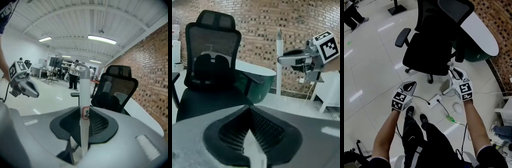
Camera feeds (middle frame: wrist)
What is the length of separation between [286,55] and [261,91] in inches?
37.35

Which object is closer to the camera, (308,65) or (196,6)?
(308,65)

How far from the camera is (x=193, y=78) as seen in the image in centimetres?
56.0

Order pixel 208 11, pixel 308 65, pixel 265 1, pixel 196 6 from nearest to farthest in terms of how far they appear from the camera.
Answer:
pixel 308 65, pixel 208 11, pixel 265 1, pixel 196 6

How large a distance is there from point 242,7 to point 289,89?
1894 mm

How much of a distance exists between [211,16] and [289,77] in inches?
60.65

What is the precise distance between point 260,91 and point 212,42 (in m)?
0.893

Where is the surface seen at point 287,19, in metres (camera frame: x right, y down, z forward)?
(0.596, -1.115, 1.120)

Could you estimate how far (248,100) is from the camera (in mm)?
634

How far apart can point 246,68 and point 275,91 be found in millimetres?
831

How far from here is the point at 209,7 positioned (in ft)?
3.778

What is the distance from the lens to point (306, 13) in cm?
101.1

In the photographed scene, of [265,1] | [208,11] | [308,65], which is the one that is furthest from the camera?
[265,1]

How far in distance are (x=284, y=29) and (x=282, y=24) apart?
103mm

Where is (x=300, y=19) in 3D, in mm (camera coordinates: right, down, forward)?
(838, -1096, 1086)

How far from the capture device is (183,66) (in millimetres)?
1730

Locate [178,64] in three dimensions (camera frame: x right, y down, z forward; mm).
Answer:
(-2041, -408, 1556)

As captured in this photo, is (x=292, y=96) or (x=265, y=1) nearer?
(x=265, y=1)

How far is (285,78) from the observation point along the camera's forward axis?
5.105 feet

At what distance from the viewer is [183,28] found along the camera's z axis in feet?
4.660

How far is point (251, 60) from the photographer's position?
59.91 inches

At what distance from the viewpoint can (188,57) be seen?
1.622 feet

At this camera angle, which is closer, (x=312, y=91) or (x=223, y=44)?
(x=223, y=44)
